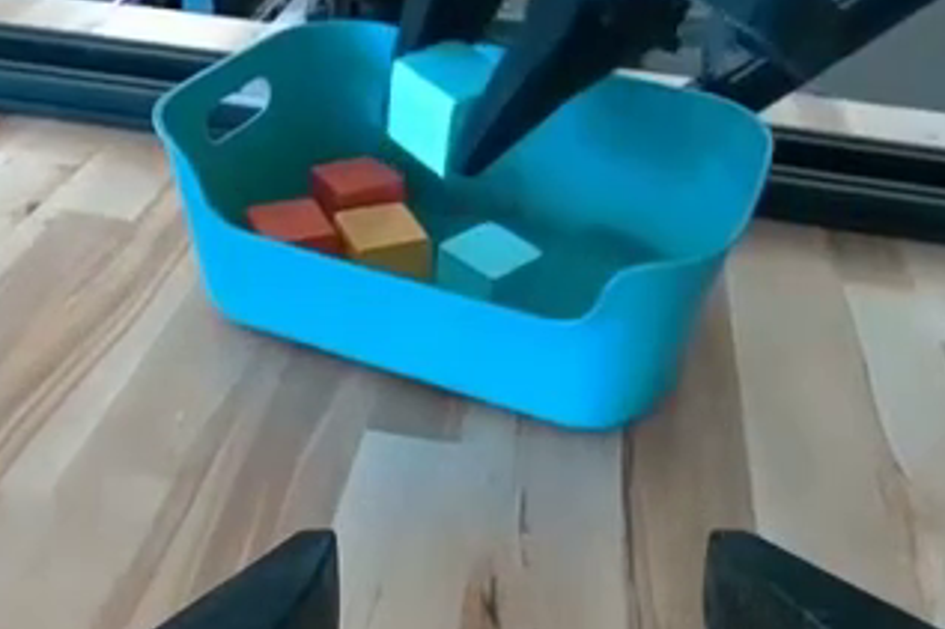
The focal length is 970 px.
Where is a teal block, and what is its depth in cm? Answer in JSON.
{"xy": [487, 257], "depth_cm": 36.4}
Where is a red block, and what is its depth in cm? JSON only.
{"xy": [356, 183], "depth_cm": 40.4}
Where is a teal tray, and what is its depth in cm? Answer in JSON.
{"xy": [627, 189], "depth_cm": 41.2}
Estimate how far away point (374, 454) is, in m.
0.325
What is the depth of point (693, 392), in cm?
36.6
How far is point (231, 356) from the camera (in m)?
0.361
